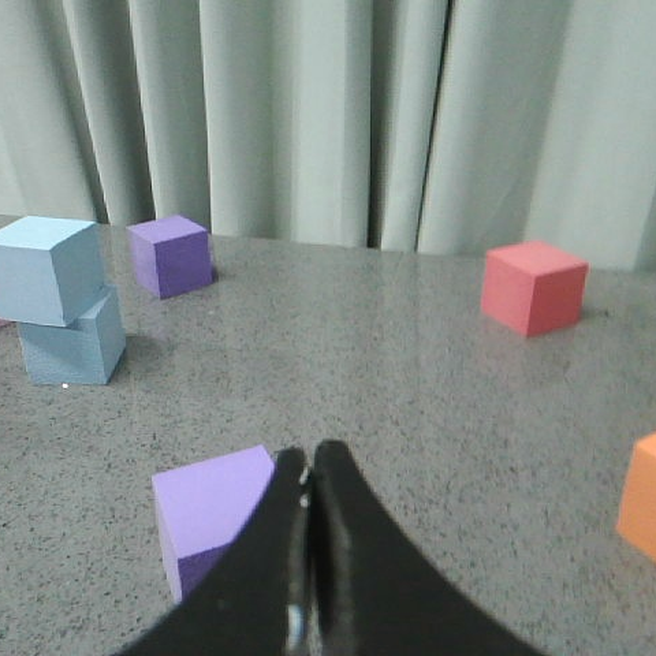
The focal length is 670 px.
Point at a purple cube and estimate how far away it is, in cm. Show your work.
Location: (170, 246)
Edge pixels: (134, 263), (208, 248)
Apparent span = sqrt((208 - 134)**2 + (263 - 248)**2) = 76 px
Physical span ~ 7.6 cm
Distance = focal length * physical span / apparent span = 670 * 7.6 / 76 = 67.0 cm
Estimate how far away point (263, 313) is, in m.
0.640
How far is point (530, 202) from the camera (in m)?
0.766
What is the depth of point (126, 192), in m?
0.863
